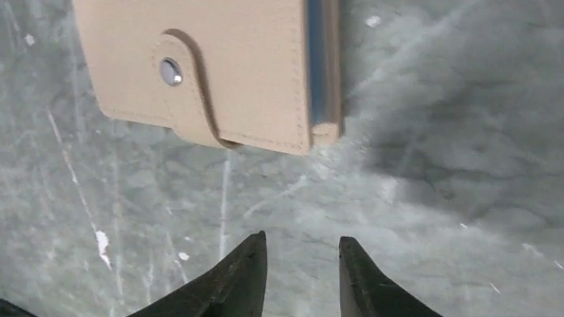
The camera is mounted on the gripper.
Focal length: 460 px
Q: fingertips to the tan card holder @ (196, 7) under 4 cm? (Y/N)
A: N.
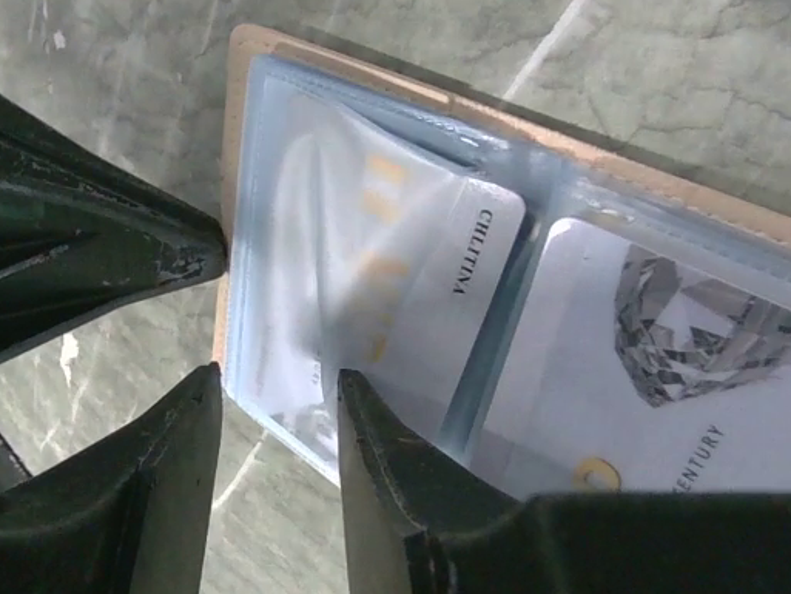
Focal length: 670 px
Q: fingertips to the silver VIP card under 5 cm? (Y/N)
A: N.
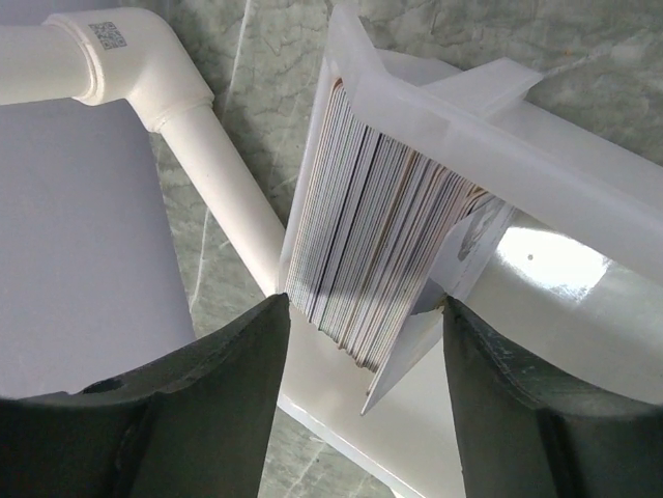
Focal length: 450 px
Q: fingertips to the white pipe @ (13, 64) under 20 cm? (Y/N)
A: Y.
